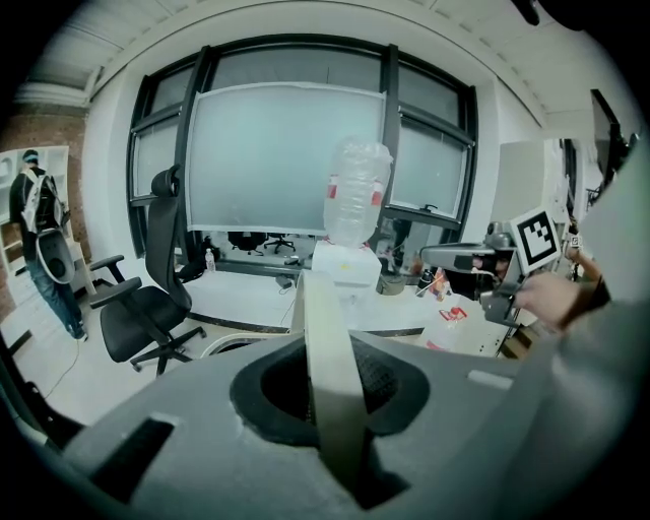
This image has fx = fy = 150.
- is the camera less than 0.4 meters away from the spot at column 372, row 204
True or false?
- False
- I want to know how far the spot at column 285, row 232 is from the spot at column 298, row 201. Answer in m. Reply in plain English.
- Just about 0.27 meters.
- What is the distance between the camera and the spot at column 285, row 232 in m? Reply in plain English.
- I'd say 1.24 meters.
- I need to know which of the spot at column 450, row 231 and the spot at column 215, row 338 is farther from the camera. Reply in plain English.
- I'd go with the spot at column 450, row 231.
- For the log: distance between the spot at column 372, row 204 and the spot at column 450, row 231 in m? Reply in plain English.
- About 1.28 meters, straight-line.
